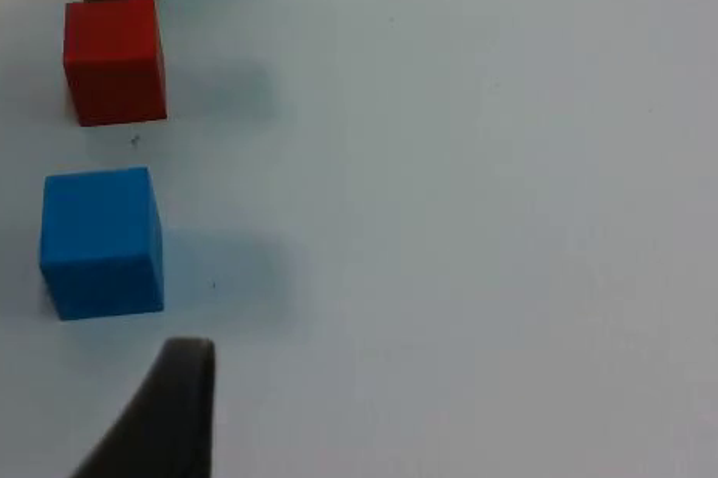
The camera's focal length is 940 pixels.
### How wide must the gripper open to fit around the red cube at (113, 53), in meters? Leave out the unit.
0.050

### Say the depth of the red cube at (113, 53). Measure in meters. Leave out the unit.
0.493

